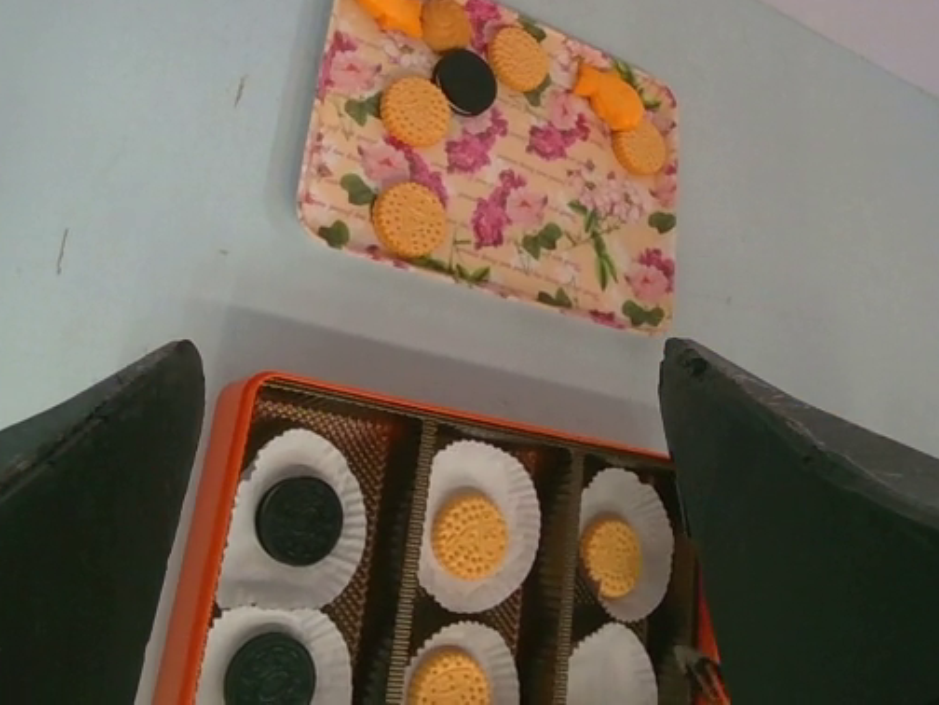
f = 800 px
In terms of the image's left and right, which way does the flowered tray at (539,230) go to reach the black packed cookie at (299,519)?
Answer:
Left
is the claw on the left of the single black cookie at (464,82)?
Answer:
Yes
In the photo, do the fingertips sit to the right or to the left of the loose cookies at (416,109)?
Answer:
Right
